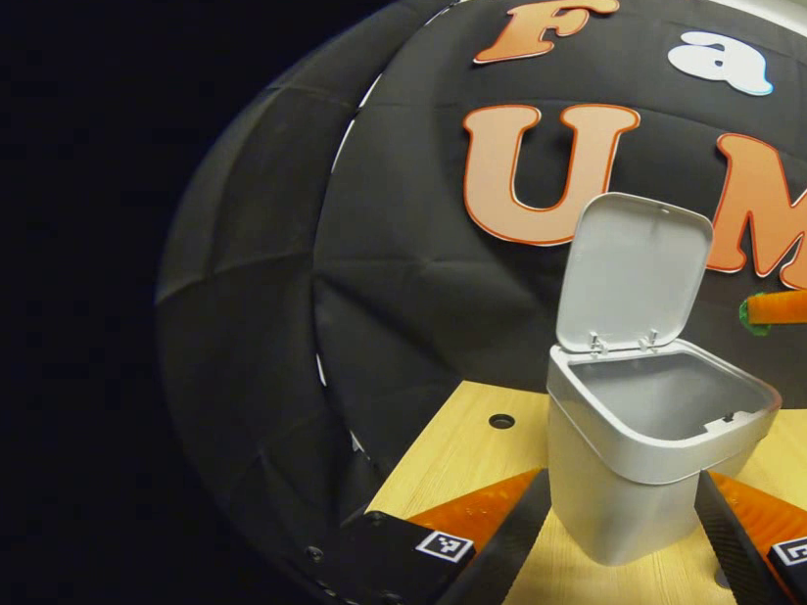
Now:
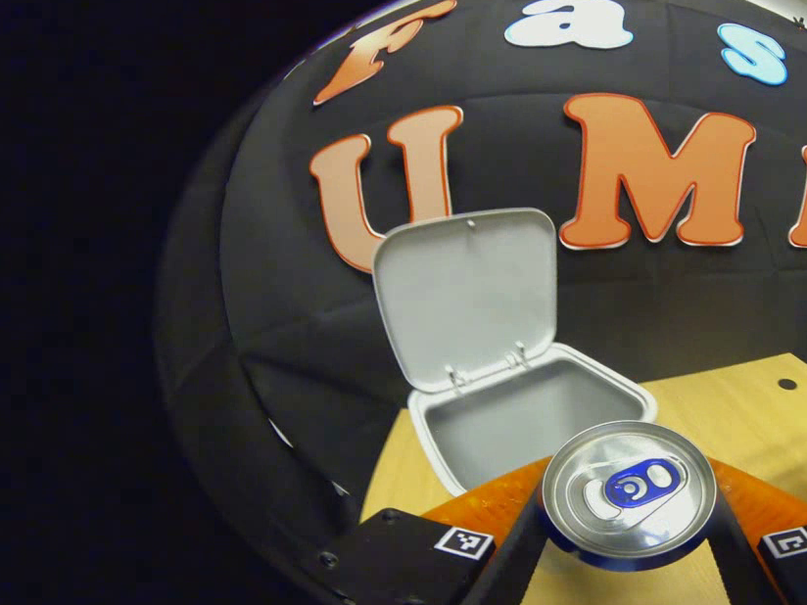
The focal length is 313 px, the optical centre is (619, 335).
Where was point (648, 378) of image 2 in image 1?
hidden
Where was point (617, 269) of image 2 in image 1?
[724, 294]
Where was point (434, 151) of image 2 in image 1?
[606, 144]
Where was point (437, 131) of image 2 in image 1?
[613, 127]
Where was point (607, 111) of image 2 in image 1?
[750, 153]
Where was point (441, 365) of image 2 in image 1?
[587, 329]
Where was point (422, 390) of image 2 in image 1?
[564, 347]
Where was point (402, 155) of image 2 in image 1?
[572, 138]
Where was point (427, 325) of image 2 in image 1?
[595, 287]
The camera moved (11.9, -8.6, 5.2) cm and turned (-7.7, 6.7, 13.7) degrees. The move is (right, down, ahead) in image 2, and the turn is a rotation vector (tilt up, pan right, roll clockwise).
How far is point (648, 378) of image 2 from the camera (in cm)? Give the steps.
In image 1: hidden, so can't triangulate
Estimated depth ≈ 79.9 cm
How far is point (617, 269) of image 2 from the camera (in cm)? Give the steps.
In image 1: (724, 294)
Lens distortion: too large to triangulate
Estimated depth ≈ 59.4 cm
